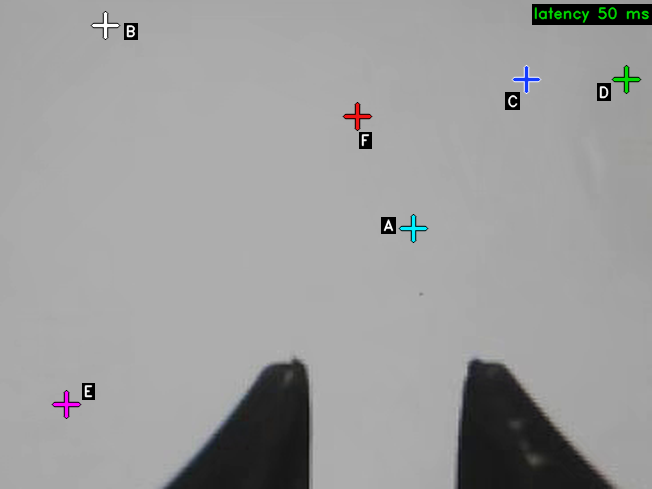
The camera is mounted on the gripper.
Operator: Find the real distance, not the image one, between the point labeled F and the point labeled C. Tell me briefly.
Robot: Roughly 10.7 cm.
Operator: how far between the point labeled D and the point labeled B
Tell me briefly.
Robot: Close to 33.2 cm.
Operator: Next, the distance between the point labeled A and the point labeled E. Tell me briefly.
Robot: Somewhere around 18.2 cm.
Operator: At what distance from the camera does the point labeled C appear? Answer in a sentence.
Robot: It's about 51.8 cm away.
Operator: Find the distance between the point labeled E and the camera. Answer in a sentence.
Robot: I'd say 38.5 cm.
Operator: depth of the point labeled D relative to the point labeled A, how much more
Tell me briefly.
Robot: Just about 7.3 cm.
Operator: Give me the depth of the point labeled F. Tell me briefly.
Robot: Roughly 50.2 cm.
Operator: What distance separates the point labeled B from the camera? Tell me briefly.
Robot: Roughly 57.1 cm from the viewpoint.
